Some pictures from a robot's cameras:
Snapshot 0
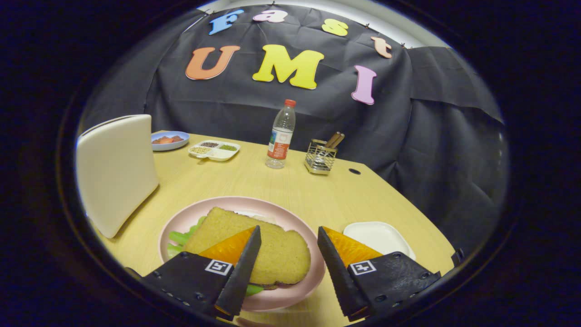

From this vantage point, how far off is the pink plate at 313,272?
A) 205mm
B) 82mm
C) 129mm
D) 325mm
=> C
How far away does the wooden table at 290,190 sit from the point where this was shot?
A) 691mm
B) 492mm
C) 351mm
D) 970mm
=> C
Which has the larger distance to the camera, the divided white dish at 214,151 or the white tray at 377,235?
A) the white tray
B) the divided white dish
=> B
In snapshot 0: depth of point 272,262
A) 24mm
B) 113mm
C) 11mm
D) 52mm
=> B
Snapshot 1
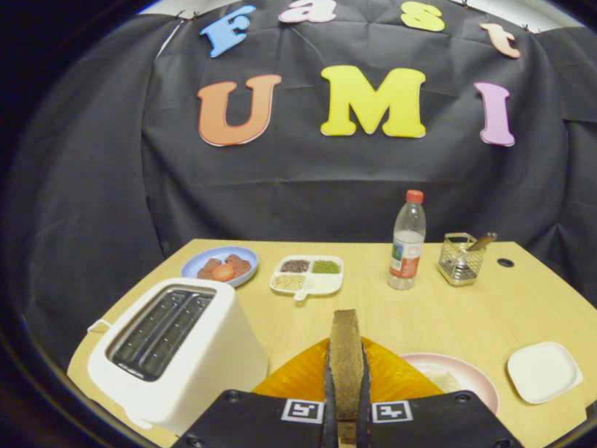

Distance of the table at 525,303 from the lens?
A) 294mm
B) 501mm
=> A
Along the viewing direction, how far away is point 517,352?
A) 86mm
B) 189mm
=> B
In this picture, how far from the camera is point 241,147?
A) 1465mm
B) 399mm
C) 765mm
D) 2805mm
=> C
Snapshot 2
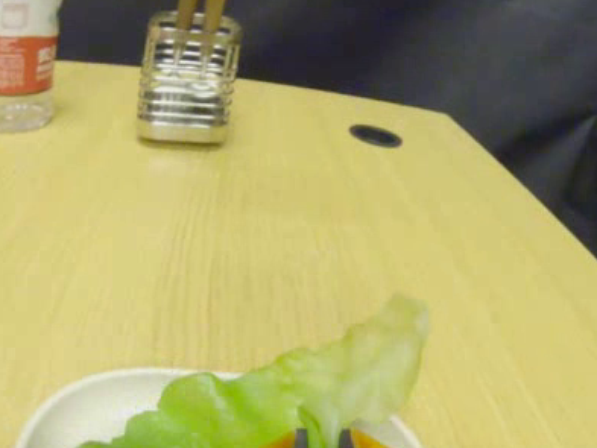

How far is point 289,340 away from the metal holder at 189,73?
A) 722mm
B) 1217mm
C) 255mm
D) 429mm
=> C
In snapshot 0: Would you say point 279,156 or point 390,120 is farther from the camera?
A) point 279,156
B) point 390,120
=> B
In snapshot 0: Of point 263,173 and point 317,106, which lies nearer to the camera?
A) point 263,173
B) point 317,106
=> A
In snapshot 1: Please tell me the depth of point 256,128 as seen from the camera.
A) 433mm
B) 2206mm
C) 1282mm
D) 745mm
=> D
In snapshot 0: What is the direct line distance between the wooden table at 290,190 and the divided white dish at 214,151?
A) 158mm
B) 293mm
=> B
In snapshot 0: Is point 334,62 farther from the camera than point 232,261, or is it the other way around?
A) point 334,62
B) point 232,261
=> A
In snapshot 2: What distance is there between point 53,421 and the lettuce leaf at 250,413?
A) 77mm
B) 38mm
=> A
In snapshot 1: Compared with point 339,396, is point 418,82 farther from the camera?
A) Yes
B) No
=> A
